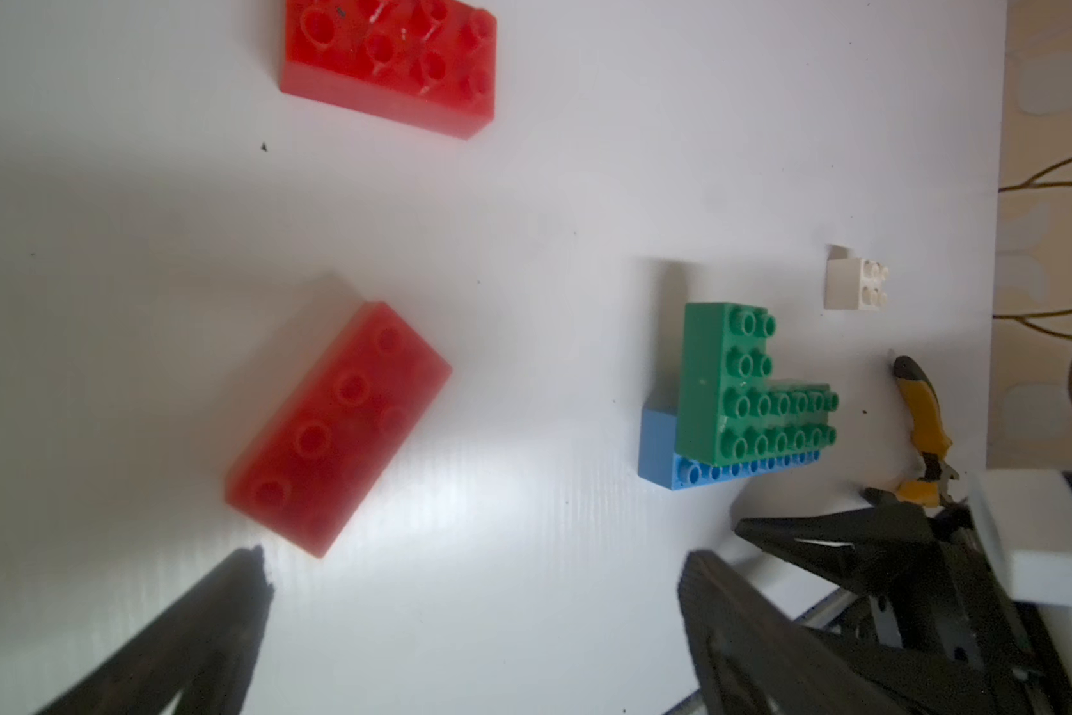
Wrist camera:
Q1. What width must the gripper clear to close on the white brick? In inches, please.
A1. About 1.4 in.

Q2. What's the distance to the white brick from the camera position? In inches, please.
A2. About 10.9 in.

